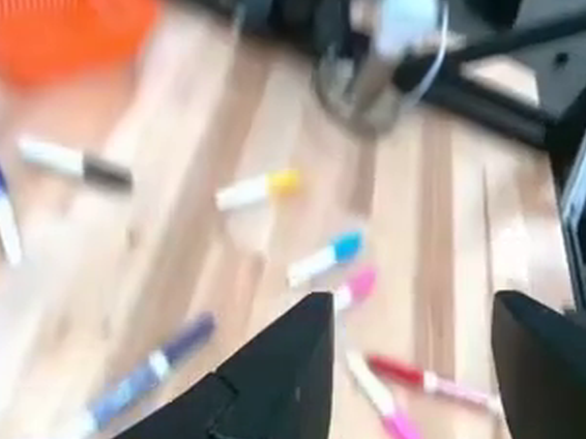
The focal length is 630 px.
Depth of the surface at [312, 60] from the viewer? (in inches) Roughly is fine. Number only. 28
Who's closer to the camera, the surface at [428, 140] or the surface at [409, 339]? surface at [409, 339]
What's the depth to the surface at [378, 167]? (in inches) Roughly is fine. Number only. 25
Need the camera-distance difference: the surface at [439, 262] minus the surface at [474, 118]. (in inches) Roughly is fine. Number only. -6
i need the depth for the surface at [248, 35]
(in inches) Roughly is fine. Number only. 28
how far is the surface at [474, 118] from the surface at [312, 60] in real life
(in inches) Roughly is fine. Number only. 8
